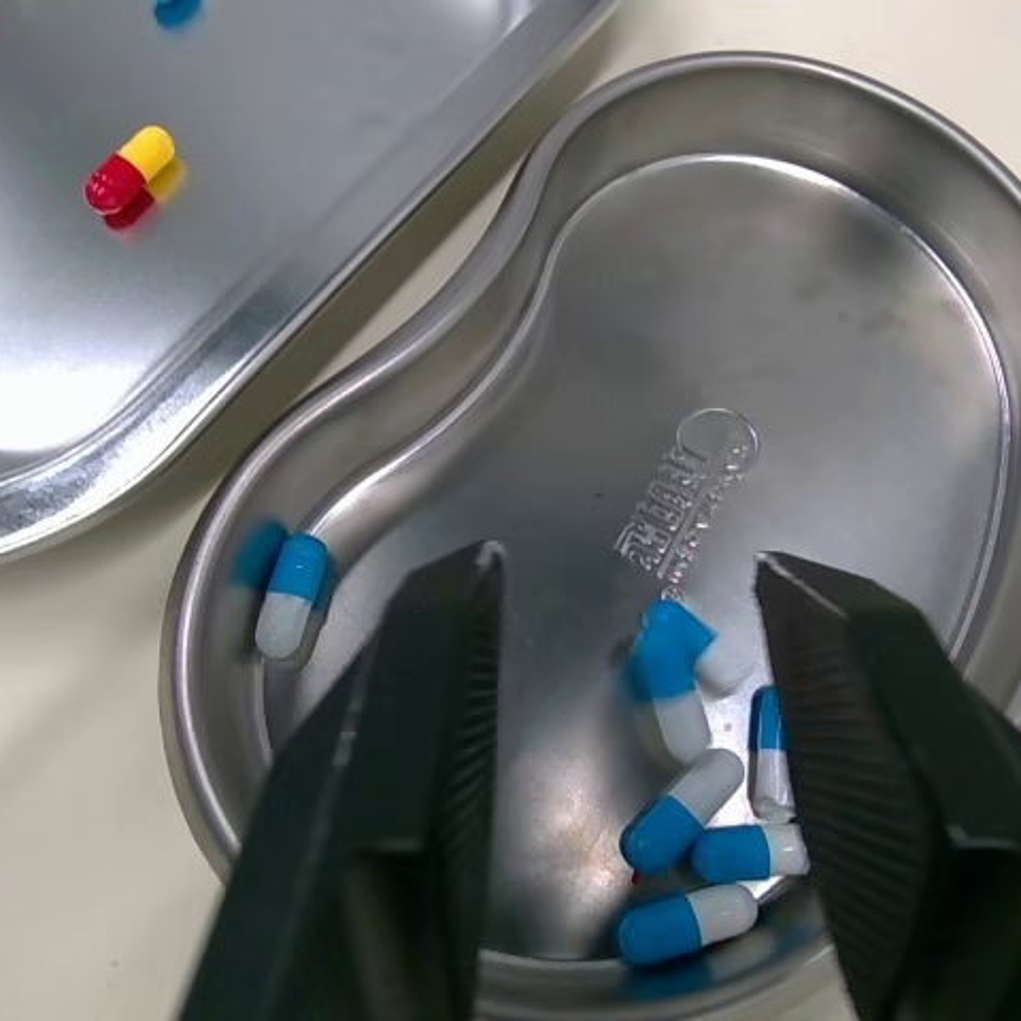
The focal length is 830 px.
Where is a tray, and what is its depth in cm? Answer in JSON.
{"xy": [762, 313], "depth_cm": 17.3}
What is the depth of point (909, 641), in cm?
7.2
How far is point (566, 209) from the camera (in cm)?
16.9
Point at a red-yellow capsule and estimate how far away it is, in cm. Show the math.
Location: (147, 154)
Edges: (93, 207), (166, 134)
Size in pixels = sqrt((166 - 93)**2 + (207 - 134)**2) = 103 px
Actual size ~ 2.1 cm
Distance = focal length * actual size / size in pixels = 830 * 2.1 / 103 = 16.9 cm
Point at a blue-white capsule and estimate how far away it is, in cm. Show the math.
Location: (673, 926)
Edges: (620, 944), (753, 899)
Size in pixels = sqrt((753 - 620)**2 + (944 - 899)**2) = 140 px
Actual size ~ 2.0 cm
Distance = focal length * actual size / size in pixels = 830 * 2.0 / 140 = 11.9 cm
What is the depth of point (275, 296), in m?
0.144
